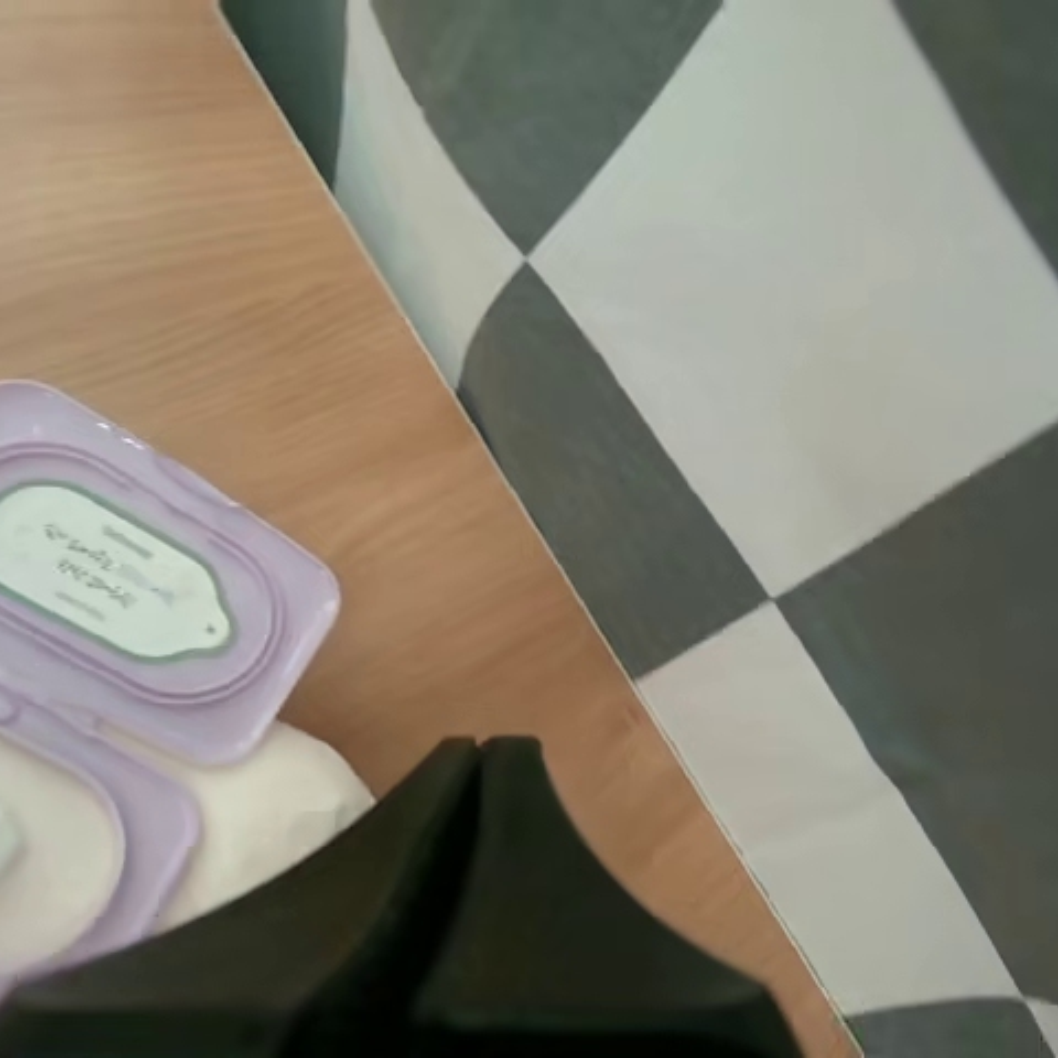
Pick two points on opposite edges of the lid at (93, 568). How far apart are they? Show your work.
Actual span ≈ 6.6 cm
Endpoints: (29, 672), (164, 457)
Span in pixels = sqrt((164 - 29)^2 + (672 - 457)^2) = 254 px
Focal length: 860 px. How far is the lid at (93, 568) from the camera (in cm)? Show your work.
Depth = focal length * actual span / span in pixels = 860 * 6.6 / 254 = 22.3 cm
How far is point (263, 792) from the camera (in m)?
0.22
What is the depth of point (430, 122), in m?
0.34
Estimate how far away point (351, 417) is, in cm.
35.5
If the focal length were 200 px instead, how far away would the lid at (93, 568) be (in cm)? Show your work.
Depth = focal length * actual span / span in pixels = 200 * 6.6 / 254 = 5.2 cm
